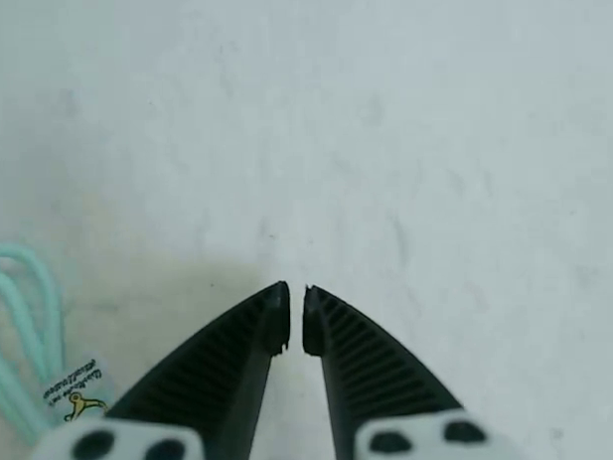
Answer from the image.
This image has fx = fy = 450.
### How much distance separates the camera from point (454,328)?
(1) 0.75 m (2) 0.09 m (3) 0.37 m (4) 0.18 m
4

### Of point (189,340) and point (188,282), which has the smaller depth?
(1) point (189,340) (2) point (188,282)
1

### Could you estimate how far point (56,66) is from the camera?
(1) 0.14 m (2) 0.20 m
2

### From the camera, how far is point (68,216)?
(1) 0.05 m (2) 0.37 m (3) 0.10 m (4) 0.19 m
4

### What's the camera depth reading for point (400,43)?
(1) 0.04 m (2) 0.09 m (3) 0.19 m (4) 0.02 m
3

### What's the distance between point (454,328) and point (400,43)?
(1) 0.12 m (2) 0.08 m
1

